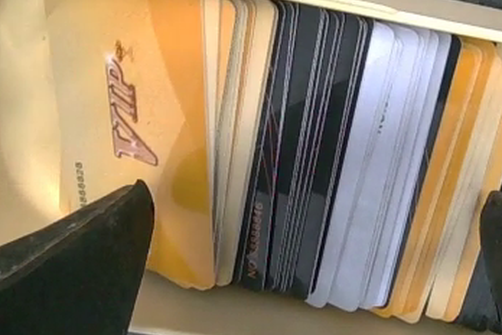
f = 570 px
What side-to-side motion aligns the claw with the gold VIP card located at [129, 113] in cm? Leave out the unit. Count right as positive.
-4.7

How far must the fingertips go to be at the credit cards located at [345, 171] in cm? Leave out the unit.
1.2

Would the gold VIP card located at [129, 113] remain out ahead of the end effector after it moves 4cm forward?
No

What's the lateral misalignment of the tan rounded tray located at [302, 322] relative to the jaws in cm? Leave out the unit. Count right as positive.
-0.3

